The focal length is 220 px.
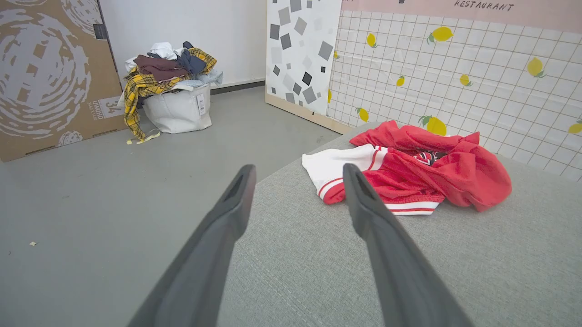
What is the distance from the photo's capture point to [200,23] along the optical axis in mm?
1489

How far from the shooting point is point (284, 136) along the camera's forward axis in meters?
1.259

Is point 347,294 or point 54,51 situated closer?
point 347,294

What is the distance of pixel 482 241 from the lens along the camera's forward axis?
0.801 feet

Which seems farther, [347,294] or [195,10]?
[195,10]

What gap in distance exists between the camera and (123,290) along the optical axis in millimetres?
535

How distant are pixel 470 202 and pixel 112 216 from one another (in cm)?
96.3

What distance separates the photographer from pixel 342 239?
0.840 ft

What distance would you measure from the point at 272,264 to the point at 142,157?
1055mm

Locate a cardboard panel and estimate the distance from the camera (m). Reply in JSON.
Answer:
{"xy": [50, 72], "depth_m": 0.896}

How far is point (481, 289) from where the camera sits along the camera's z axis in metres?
0.202

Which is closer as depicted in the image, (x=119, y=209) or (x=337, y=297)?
(x=337, y=297)

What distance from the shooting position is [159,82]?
3.339 ft

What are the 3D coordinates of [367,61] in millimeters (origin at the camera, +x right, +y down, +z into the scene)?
(362, -441, 1038)

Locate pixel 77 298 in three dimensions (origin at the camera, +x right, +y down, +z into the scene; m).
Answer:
(-0.532, 0.359, 0.512)

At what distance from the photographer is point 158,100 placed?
109.3 centimetres

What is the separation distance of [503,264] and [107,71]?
1478 millimetres

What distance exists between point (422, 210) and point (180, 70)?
3.774 ft
